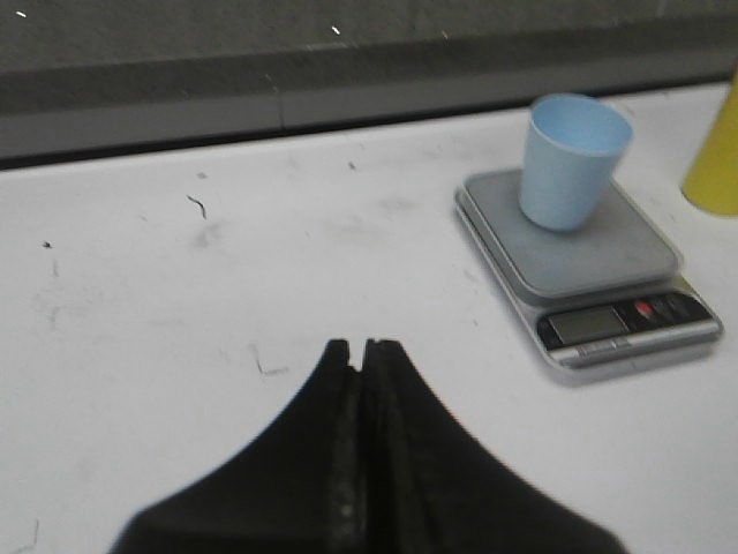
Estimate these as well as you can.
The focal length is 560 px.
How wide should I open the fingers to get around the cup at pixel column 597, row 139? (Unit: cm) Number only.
6.4
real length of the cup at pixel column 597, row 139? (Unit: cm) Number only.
10.6
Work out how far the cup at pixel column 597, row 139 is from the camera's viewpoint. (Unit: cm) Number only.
45.2
